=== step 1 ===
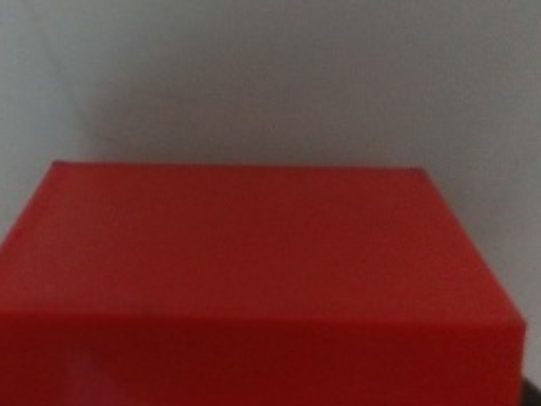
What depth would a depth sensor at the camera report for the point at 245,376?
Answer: Around 9.4 cm
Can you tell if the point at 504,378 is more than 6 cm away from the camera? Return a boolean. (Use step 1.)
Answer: True
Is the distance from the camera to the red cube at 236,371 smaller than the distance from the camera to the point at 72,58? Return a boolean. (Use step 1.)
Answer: True
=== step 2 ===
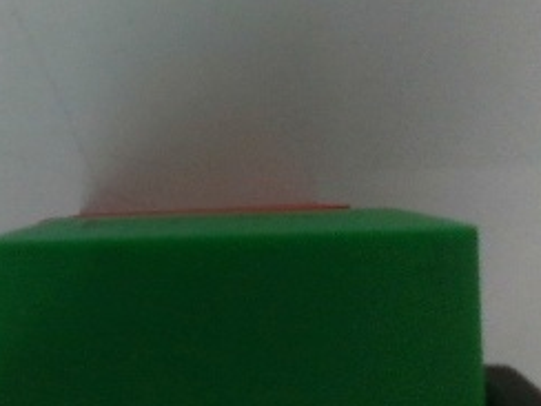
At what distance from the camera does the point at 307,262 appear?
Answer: Around 11.0 cm
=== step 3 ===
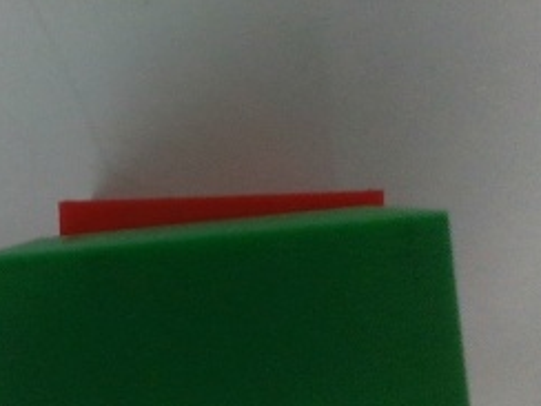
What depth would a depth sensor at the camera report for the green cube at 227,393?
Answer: Around 11.2 cm
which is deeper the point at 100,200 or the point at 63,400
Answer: The point at 100,200
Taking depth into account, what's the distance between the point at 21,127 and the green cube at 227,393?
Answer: Around 10.2 cm
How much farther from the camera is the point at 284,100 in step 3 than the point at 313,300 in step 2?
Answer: 9.2 cm
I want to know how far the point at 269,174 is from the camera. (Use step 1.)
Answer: Around 13.8 cm
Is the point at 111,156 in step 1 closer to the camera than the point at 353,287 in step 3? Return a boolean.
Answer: False
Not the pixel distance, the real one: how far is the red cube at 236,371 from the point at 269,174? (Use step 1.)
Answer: Around 4.9 cm
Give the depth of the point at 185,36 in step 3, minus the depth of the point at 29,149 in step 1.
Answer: 5.9 cm
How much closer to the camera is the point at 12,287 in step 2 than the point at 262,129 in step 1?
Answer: 3.0 cm
